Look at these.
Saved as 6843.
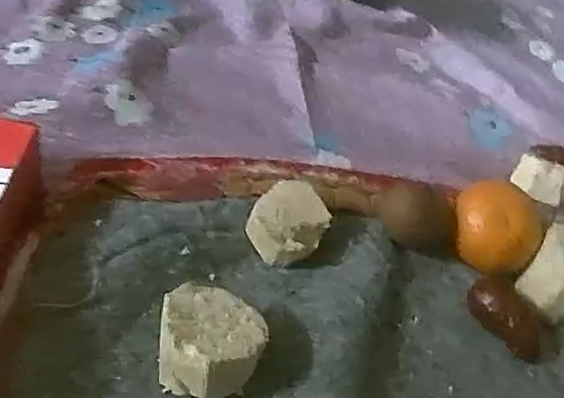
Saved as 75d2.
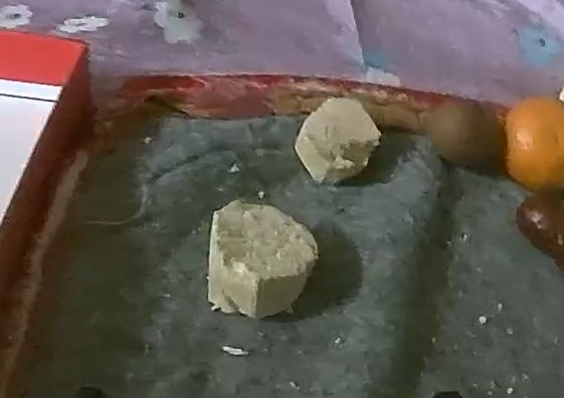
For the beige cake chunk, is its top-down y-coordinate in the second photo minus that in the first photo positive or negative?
Negative
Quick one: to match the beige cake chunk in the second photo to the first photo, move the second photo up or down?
Down
